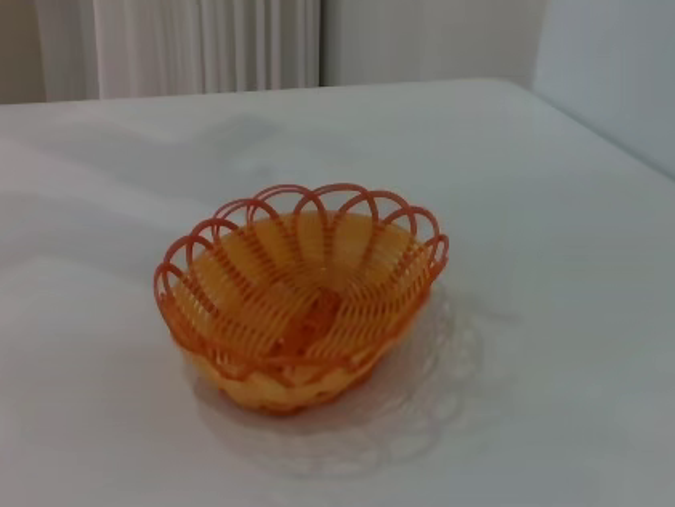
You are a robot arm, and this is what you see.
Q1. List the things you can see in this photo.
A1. Basket, white tabletop, pale pleated hanging material

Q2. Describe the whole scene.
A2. An empty orange woven basket with a looped, darker orange rim sits on a plain white surface. Behind the surface, pale vertical folds that look like a curtain are visible at the upper left. The rest of the surface is clear, with soft shadows across it.

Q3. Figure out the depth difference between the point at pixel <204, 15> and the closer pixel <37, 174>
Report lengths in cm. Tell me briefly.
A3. Around 85 centimeters, I think.

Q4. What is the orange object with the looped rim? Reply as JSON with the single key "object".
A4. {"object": "basket"}

